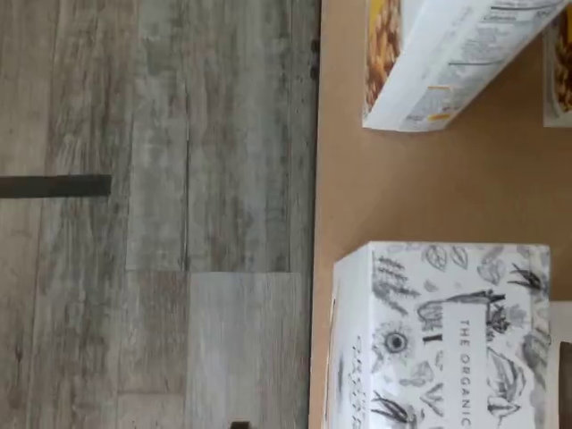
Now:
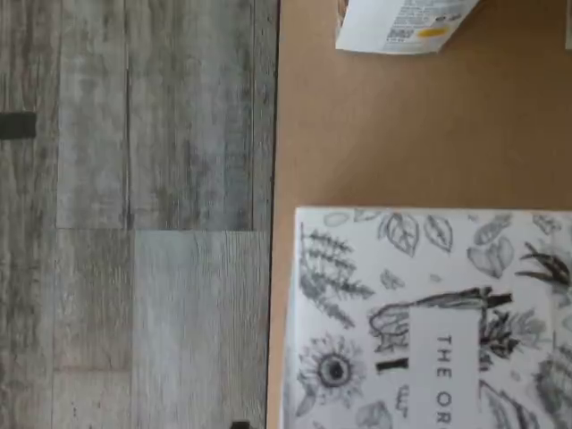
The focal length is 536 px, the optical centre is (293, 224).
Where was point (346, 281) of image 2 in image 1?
[402, 287]
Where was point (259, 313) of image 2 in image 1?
[295, 343]
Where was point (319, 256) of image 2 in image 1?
[384, 272]
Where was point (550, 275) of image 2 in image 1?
[528, 283]
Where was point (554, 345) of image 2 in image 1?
[532, 325]
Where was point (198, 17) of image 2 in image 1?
[246, 99]
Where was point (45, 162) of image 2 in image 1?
[117, 215]
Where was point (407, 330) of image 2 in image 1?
[441, 317]
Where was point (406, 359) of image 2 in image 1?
[441, 335]
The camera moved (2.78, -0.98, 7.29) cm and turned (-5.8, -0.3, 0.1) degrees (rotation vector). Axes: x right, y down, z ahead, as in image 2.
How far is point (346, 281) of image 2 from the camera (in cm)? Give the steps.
Match in image 1: (402, 287)
Lens distortion: small
With the camera's turn undone = (402, 287) rotated by (5.8, 0.3, -0.1) degrees = (404, 232)
Disparity in x = 404 - 346 = 58 px
Pixels from centre = 404 - 293 = 111 px
Depth = (focal length × move right - pixels from centre × move ahead) / disparity = (536 × 2.78 - 111 × 7.29) / 58 = (1490.08 - 809.19) / 58 = 680.89 / 58 = 11.7 cm
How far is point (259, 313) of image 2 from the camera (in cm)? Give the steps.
Match in image 1: (295, 343)
Lens distortion: small
With the camera's turn undone = (295, 343) rotated by (5.8, 0.3, -0.1) degrees = (298, 287)
Disparity in x = 298 - 259 = 39 px
Pixels from centre = 298 - 293 = 5 px
Depth = (focal length × move right - pixels from centre × move ahead) / disparity = (536 × 2.78 - 5 × 7.29) / 39 = (1490.08 - 36.45) / 39 = 1453.63 / 39 = 37.3 cm
